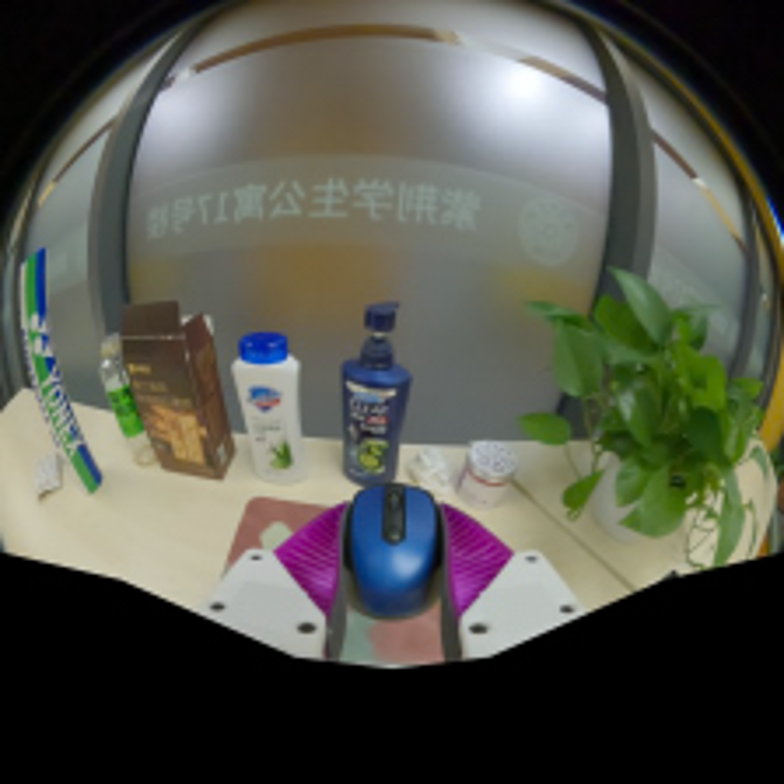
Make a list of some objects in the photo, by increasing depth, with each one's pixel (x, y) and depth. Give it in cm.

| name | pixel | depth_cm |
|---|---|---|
| brown cardboard box | [173, 365] | 27.9 |
| white bottle | [267, 379] | 31.3 |
| dark blue pump bottle | [376, 390] | 32.8 |
| red mouse pad | [271, 523] | 33.3 |
| small white jar | [488, 470] | 36.2 |

